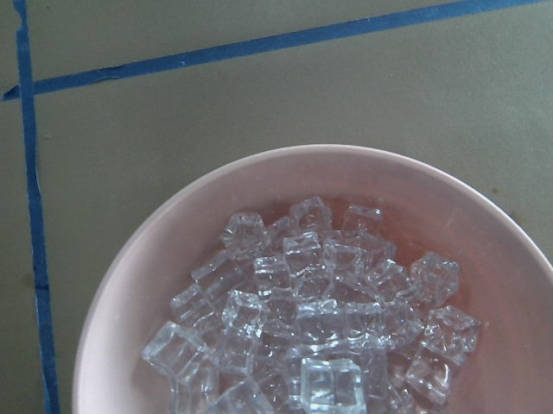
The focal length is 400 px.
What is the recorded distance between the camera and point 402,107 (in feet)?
0.862

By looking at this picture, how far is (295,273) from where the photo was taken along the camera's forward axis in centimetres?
21.3

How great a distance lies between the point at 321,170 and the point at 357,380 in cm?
9.9

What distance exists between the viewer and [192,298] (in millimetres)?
218

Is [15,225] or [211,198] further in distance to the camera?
[15,225]

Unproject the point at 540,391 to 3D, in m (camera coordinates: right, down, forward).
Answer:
(0.117, 0.083, 0.176)

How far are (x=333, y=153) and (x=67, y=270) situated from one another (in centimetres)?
20.8

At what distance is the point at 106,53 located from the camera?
11.11 inches

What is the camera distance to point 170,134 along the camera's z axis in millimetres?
274

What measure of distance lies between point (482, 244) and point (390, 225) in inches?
1.86

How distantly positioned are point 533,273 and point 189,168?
0.203m

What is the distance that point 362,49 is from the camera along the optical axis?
0.879 ft

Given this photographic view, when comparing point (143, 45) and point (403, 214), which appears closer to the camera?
point (403, 214)

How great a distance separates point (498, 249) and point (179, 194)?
13.6 cm

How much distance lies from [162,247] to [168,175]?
0.326ft

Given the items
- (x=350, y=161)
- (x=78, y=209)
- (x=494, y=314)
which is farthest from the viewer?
(x=78, y=209)

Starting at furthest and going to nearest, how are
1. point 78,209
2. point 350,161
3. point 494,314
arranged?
point 78,209, point 494,314, point 350,161

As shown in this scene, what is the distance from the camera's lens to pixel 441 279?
207mm

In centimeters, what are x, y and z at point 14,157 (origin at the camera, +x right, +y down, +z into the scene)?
(-18.6, -3.4, 28.1)

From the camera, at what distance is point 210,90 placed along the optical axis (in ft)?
0.899

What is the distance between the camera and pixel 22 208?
27.7 centimetres

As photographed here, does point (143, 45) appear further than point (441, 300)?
Yes

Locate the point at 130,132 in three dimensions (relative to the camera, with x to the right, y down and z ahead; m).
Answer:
(-0.101, -0.051, 0.276)
